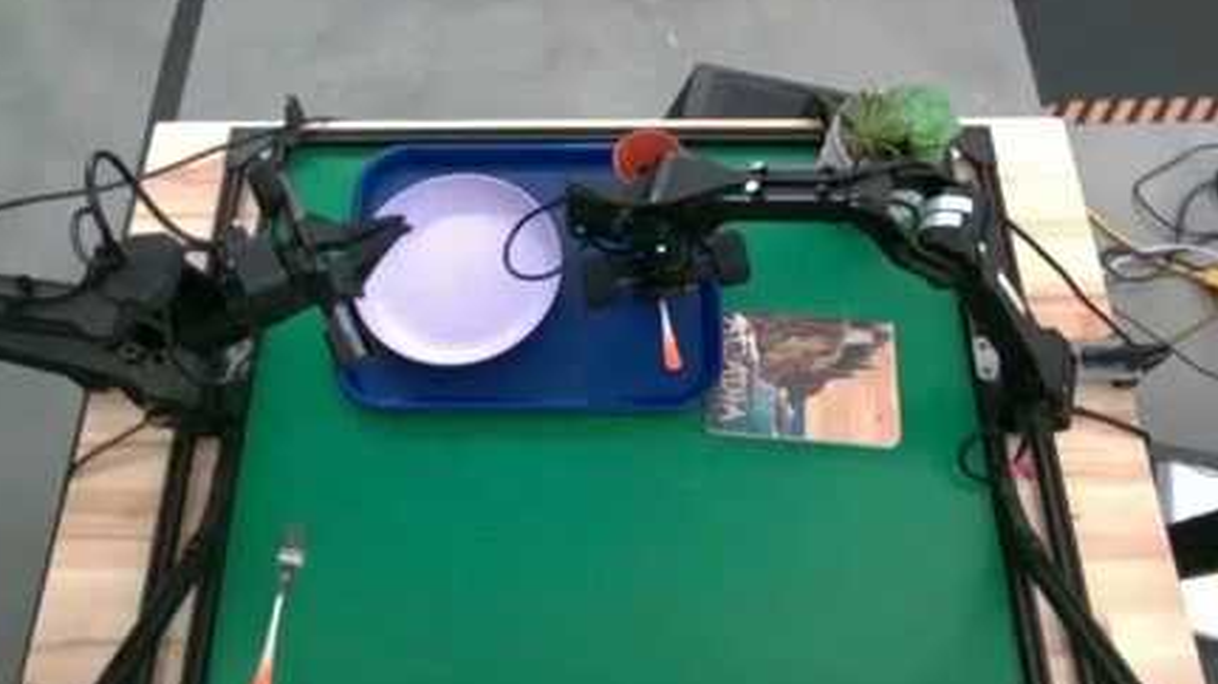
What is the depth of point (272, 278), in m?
0.674
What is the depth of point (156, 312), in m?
0.683
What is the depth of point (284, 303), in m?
0.714
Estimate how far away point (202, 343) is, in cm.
73.6
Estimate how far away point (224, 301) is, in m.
0.728
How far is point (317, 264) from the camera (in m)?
0.749
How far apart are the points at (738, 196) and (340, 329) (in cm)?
35.5
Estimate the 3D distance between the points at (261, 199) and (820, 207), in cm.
46.4
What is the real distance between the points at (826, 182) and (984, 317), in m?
0.215
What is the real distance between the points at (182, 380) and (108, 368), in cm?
6.8
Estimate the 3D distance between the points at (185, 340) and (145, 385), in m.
0.196
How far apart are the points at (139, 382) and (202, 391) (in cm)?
5.9
